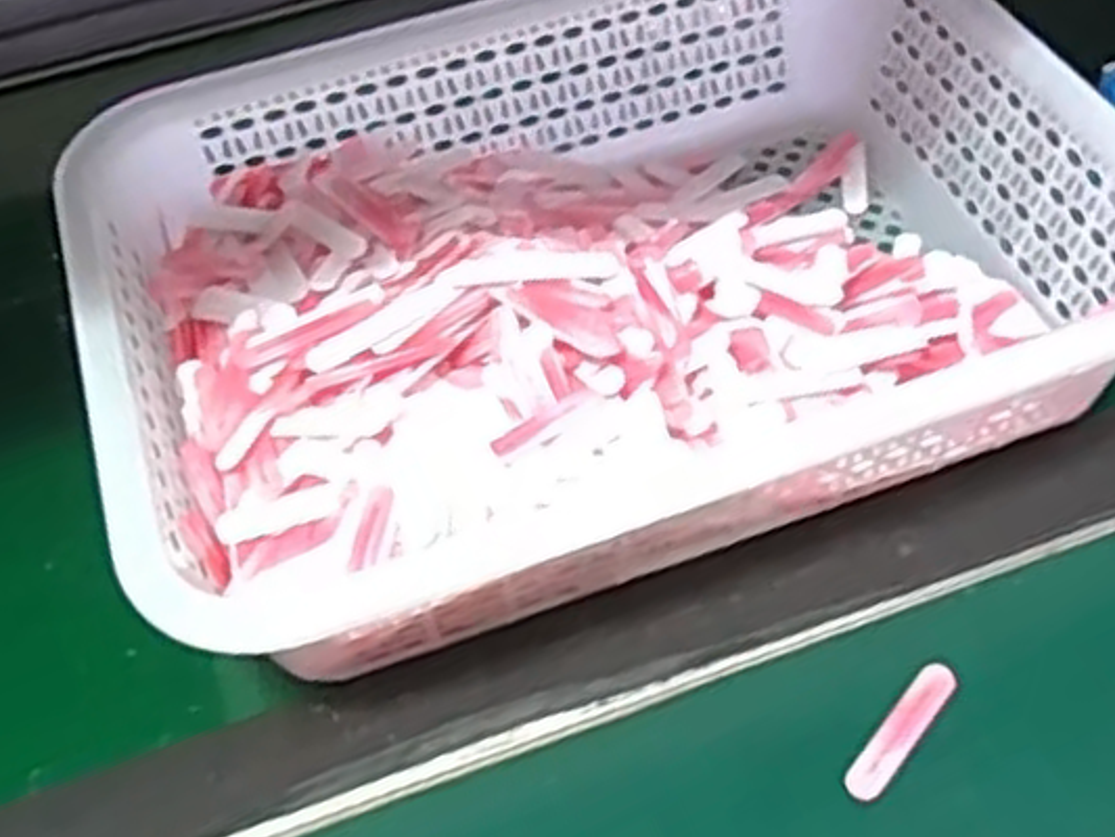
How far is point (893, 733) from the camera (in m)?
0.41
